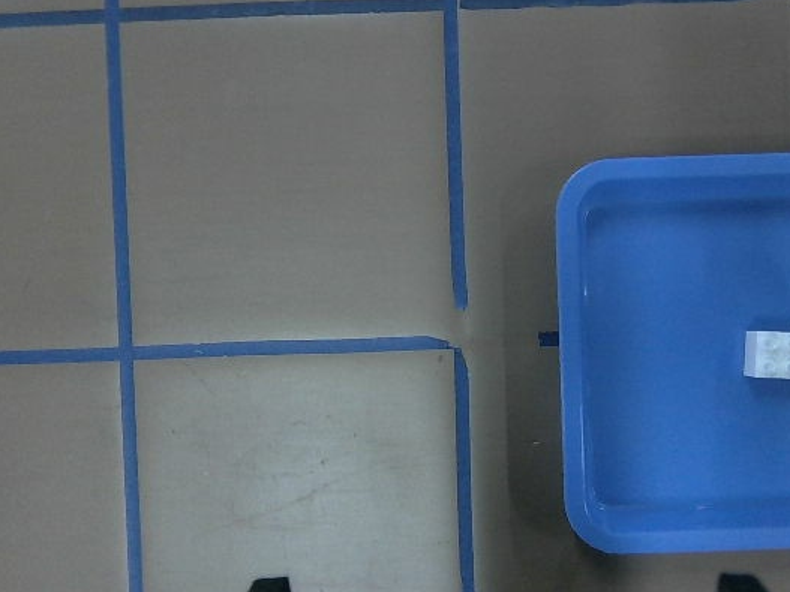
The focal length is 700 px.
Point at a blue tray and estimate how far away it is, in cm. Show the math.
Pixel: (684, 252)
Opposite edges: (741, 156), (752, 547)
Size in the image = √((752 - 741)² + (547 - 156)²) = 391 px
Real size ≈ 26.4 cm
Depth = focal length · real size / size in the image = 700 · 26.4 / 391 = 47.3 cm
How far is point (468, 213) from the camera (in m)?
0.497
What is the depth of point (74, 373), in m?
0.502
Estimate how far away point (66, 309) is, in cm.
50.1
